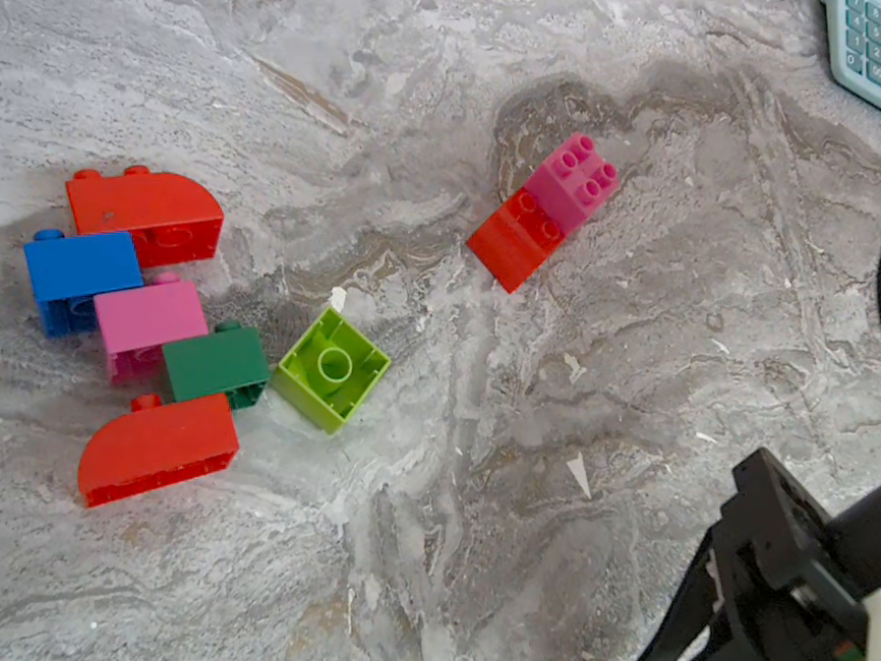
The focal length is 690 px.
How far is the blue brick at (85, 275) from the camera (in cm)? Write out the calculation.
True size ≈ 3.1 cm
Opposite edges: (78, 236), (95, 328)
Size in the image = sqrt((95 - 78)^2 + (328 - 236)^2) = 94 px
Depth = focal length * true size / size in the image = 690 * 3.1 / 94 = 22.8 cm
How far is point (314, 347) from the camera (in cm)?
26.4
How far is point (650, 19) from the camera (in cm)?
44.1
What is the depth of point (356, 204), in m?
0.306
